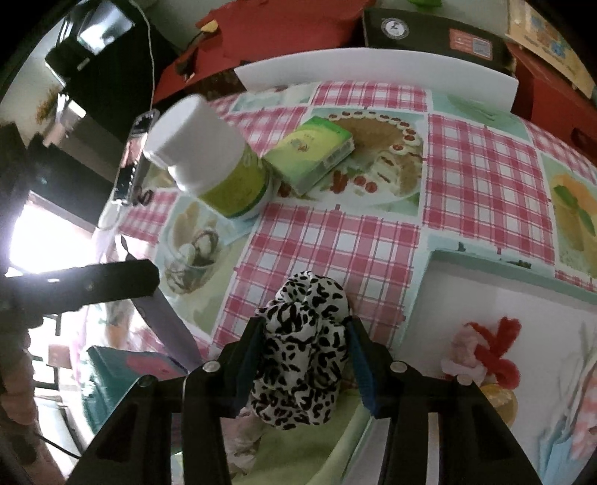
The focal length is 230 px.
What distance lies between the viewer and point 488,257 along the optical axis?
11.4 centimetres

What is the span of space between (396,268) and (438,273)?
0.089ft

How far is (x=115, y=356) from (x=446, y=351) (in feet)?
0.706

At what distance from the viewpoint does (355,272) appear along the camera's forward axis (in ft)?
0.472

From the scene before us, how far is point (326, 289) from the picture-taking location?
122 mm

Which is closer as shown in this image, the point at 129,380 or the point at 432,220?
the point at 129,380

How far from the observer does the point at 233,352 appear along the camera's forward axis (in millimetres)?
88

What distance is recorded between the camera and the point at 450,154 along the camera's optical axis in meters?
0.142

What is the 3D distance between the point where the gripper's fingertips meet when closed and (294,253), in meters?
0.055

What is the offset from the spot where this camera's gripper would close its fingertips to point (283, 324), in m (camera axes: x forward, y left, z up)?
(-0.023, 0.010, 0.008)

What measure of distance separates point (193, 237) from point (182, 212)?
40mm

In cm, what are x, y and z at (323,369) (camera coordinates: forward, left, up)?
(10.6, -1.0, -5.3)

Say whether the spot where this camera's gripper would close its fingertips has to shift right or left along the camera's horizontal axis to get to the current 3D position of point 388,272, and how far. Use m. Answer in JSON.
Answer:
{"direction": "right", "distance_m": 0.052}

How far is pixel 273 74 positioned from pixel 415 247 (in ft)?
1.028

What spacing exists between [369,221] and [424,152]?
8.1 cm

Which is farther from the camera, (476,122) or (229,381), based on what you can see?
(476,122)

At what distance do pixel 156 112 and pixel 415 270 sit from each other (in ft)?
1.352

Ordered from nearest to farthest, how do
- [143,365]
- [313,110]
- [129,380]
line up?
[129,380]
[143,365]
[313,110]

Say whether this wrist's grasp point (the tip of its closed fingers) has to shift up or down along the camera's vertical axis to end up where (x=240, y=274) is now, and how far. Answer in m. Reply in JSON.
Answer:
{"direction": "up", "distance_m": 0.028}

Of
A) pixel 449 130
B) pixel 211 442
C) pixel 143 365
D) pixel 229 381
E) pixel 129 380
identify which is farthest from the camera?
pixel 449 130

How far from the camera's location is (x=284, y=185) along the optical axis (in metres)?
0.184

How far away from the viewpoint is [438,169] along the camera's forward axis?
14.3cm

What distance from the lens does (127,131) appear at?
1.231 feet

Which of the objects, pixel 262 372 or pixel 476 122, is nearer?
pixel 262 372

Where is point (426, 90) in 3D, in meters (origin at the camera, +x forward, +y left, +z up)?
(0.163, -0.131, 0.183)

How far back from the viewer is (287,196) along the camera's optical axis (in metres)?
0.180

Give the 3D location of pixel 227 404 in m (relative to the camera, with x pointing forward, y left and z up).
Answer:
(0.063, 0.025, -0.047)
